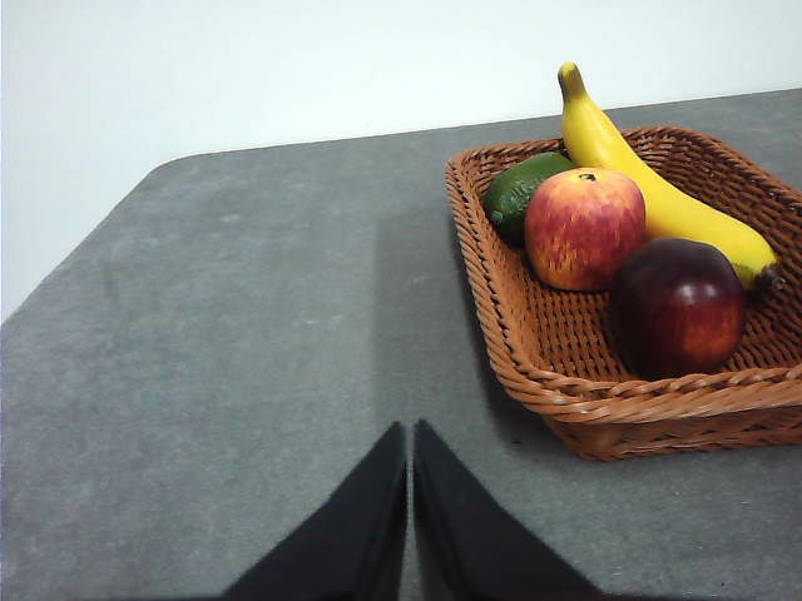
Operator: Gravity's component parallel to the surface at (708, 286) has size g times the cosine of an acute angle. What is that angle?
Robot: 51°
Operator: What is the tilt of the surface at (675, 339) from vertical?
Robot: 12°
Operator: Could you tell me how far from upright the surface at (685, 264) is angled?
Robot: 74°
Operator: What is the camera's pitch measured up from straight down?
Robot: 57°
